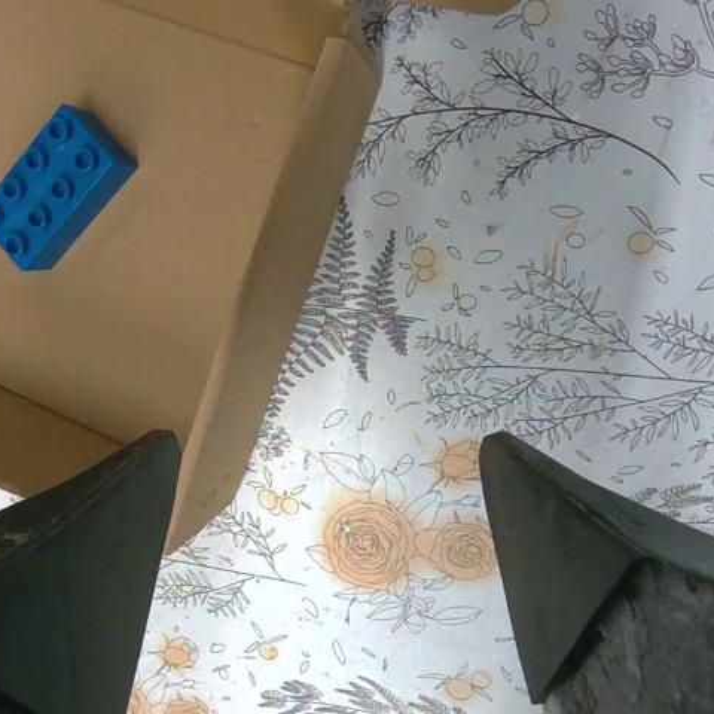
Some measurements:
**Question:** Suppose a sheet of paper hides the photo's right half. Would most of the small blue brick at (73, 167) be hidden?
**Answer:** No.

**Question:** In normalised coordinates running from -1 at the left edge to +1 at the right edge, is the box at (12, 368)'s horizontal coordinate positive or negative?
**Answer:** Negative.

**Question:** Imagine arms parked at each side of the frame. Which arm, right or left, would need to stretch more to reach the small blue brick at (73, 167)?
**Answer:** Right.

